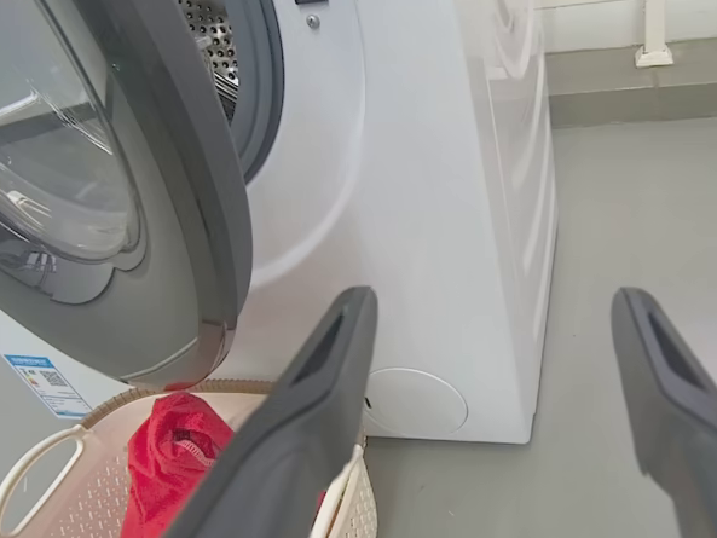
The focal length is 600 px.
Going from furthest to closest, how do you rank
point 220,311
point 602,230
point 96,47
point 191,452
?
point 602,230
point 191,452
point 220,311
point 96,47

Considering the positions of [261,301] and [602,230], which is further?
[602,230]

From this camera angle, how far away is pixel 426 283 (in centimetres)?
48.8

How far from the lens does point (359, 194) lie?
45.3 centimetres

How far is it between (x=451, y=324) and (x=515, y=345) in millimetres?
62

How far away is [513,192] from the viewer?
51.0cm

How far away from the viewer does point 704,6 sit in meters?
1.183

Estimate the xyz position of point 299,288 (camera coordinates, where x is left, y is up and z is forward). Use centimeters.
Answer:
(5.0, -1.6, 53.8)

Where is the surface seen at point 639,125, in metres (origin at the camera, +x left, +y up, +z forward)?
(-0.569, 0.298, 1.137)

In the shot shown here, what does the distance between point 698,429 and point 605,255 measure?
2.686 ft

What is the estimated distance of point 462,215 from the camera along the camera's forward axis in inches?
17.12

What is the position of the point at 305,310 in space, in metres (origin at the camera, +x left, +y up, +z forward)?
(0.046, -0.036, 0.551)

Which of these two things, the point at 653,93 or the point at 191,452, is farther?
the point at 653,93

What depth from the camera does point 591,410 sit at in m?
0.625

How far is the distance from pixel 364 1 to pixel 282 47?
8.2 centimetres

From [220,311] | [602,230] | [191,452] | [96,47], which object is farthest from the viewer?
[602,230]

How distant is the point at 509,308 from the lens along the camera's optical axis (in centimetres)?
49.2

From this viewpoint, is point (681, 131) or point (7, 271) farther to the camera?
point (681, 131)

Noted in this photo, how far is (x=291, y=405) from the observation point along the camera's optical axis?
85mm

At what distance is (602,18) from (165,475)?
1205 millimetres

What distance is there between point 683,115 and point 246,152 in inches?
38.35

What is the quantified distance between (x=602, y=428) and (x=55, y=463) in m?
0.689

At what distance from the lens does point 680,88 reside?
1064mm
